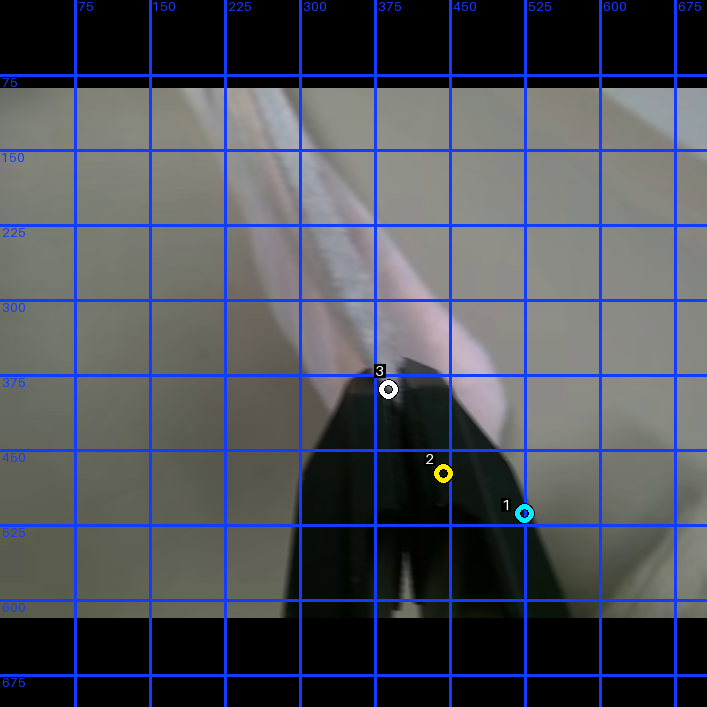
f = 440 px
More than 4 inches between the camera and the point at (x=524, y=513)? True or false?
False
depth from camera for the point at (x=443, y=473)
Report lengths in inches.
It's about 2.4 inches away.
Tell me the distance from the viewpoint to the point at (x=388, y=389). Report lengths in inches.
The depth is 3.2 inches.
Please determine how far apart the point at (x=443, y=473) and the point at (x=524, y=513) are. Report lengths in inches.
~0.5 inches
